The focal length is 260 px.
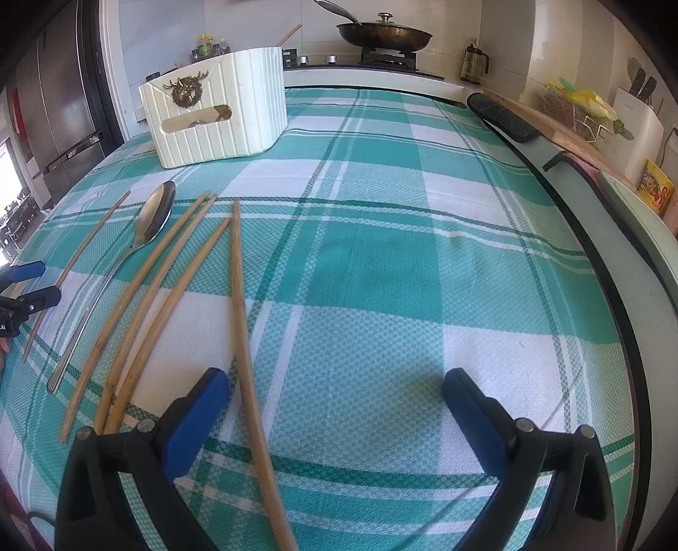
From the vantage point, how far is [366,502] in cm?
7.8

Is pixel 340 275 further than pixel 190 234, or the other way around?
pixel 190 234

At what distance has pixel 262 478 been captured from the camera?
3.26 inches

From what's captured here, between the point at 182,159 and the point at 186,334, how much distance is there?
0.245m

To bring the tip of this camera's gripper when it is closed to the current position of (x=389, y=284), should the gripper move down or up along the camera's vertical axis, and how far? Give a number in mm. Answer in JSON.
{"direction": "up", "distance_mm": 41}

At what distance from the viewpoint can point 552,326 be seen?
121 mm

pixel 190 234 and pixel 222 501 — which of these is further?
pixel 190 234

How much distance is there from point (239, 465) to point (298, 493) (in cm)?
2.7

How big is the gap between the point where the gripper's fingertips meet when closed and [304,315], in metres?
0.030

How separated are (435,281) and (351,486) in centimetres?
11.6

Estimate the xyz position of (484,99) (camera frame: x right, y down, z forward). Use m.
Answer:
(0.293, -0.379, 0.339)

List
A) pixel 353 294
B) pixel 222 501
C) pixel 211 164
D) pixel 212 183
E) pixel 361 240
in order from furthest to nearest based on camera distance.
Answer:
pixel 211 164 → pixel 212 183 → pixel 361 240 → pixel 353 294 → pixel 222 501

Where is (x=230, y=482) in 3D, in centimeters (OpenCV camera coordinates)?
(-4.4, 7.9, 8.2)

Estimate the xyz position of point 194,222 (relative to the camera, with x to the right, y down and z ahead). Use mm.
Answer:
(-108, -55, 176)

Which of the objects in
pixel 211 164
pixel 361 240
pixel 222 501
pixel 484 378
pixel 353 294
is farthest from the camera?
pixel 211 164

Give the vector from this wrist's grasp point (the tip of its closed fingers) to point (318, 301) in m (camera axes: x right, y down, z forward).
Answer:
(-0.010, -0.032, 0.007)

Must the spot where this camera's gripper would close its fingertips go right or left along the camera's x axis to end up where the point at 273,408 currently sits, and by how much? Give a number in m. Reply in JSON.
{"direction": "left", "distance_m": 0.027}

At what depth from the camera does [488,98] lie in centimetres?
32.9

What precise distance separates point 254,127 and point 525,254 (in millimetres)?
281

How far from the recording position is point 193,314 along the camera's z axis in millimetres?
131

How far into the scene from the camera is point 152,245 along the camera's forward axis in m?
0.168

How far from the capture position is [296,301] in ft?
0.448

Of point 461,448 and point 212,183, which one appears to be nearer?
point 461,448

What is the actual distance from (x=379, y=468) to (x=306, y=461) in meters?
0.030

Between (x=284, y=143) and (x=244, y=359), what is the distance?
0.861 feet

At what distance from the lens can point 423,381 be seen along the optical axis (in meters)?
0.109

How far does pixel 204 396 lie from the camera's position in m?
0.083
